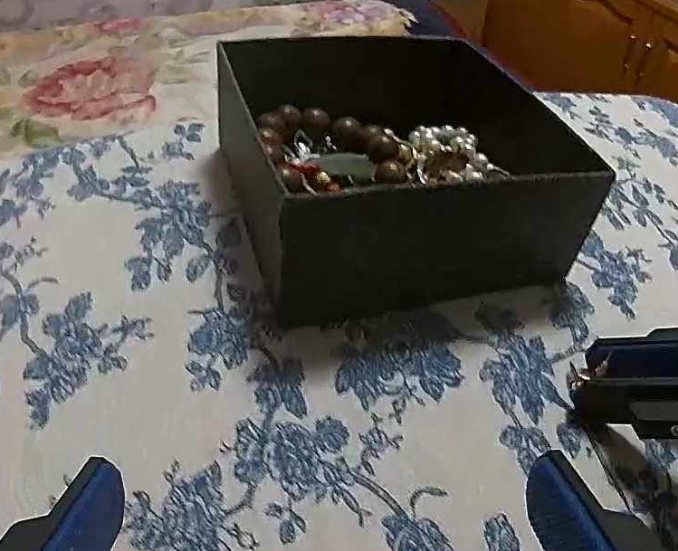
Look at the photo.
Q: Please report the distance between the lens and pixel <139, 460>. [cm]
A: about 15.0 cm
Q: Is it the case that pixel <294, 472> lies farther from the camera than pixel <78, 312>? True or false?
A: false
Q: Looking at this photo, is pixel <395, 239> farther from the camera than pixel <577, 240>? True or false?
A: false
